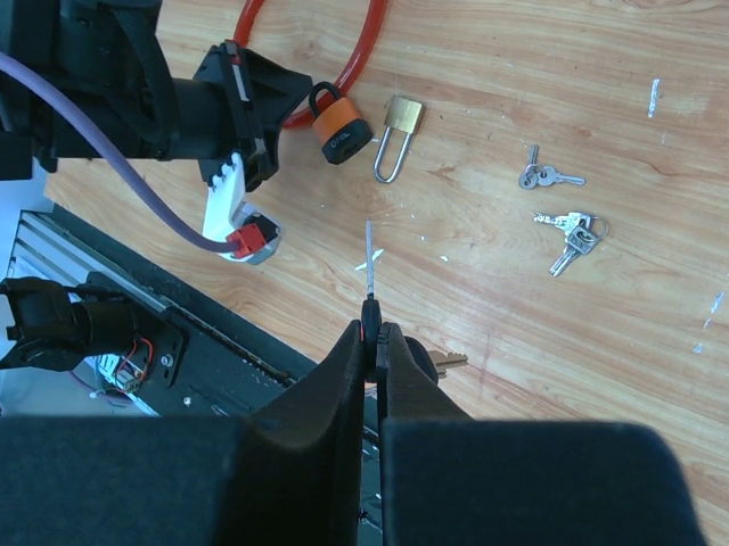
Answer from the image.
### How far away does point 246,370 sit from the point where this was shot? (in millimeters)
Its depth is about 514 mm.

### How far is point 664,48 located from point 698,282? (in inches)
Around 6.3 in, point to point.

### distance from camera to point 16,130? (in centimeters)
Approximately 28.0 cm.

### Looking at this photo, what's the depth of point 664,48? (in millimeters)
That's 315 mm.

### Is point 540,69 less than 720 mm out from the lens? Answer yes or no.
yes

